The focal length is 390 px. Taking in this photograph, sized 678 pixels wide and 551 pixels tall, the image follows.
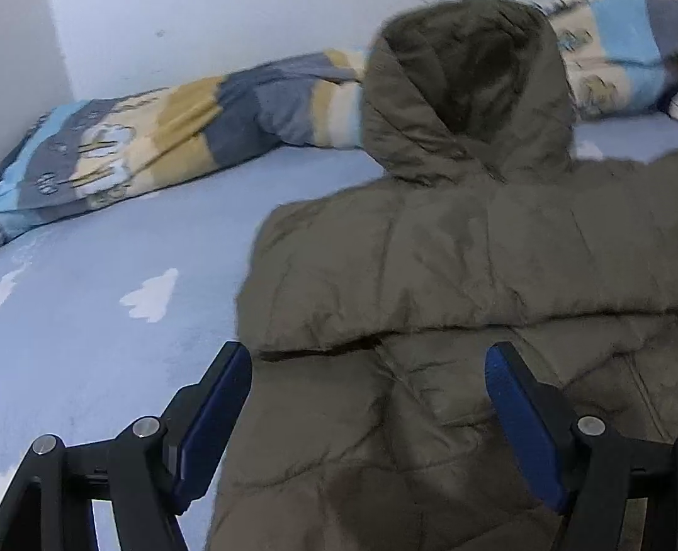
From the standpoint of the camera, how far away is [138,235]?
1.625 ft

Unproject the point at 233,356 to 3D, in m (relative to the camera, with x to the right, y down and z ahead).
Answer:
(-0.029, 0.022, 0.101)

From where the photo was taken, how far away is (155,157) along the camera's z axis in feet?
1.842

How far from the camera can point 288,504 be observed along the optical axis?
174 mm

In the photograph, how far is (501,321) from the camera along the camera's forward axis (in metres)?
0.206

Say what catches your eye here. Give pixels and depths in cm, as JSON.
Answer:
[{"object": "blue bed", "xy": [58, 327], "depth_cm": 37.0}]

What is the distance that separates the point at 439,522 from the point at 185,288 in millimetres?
322

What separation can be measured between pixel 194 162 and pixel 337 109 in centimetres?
24.2

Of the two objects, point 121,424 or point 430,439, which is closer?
point 430,439

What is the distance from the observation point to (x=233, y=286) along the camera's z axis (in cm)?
37.0

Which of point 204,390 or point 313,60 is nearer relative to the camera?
point 204,390

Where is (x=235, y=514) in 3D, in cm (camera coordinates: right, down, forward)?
(-5.6, 12.6, 17.1)

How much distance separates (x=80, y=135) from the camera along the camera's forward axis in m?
0.606

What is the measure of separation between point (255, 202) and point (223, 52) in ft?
2.133

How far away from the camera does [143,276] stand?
16.35 inches

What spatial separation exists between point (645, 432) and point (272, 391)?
0.739ft

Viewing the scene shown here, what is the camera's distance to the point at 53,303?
1.337ft

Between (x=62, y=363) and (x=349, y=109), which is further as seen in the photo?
(x=349, y=109)
